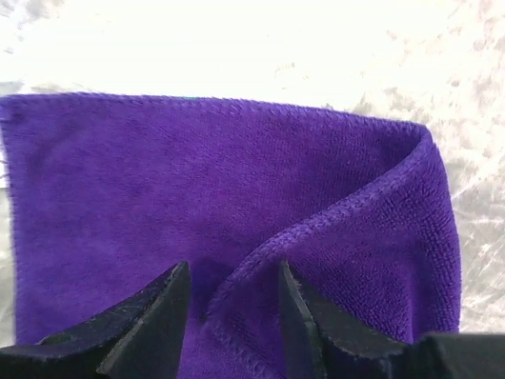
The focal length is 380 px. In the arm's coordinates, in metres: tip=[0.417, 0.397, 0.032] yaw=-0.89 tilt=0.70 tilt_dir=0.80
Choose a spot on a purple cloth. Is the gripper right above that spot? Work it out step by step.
Purple cloth: at (129, 186)
Spot straight below the gripper: (233, 270)
Gap right in the picture ≈ -0.043 m
Gap up in the picture ≈ 0.034 m
Picture right, in the arm's axes = (cos(yaw), sin(yaw)) = (cos(-0.89), sin(-0.89)) = (0.629, -0.777)
Picture up, in the arm's axes = (-sin(yaw), cos(yaw)) = (0.777, 0.629)
Move = gap right × picture right + gap up × picture up = -0.043 × (0.629, -0.777) + 0.034 × (0.777, 0.629) = (-0.001, 0.055) m
Target = tip + move = (0.417, 0.397) + (-0.001, 0.055) = (0.416, 0.452) m
Length of the move = √((-0.001)² + 0.055²) = 0.055 m
Lined up (within 0.02 m)? 0.055 ≥ 0.02, so no
